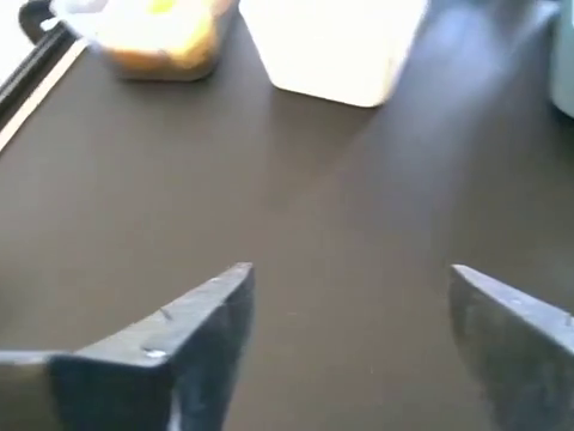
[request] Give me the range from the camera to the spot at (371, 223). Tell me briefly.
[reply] Roughly 301 millimeters from the viewpoint.
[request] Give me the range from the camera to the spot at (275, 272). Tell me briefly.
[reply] Roughly 294 millimeters from the viewpoint.
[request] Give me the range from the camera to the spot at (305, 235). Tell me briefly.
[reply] Roughly 305 millimeters from the viewpoint.
